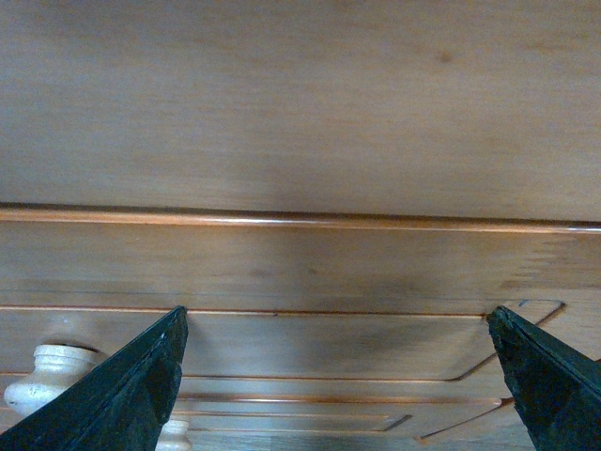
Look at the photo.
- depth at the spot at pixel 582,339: 0.114 meters
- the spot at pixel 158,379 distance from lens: 0.082 meters
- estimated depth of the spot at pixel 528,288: 0.089 meters
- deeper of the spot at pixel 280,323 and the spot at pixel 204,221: The spot at pixel 280,323
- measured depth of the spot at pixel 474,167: 0.060 meters
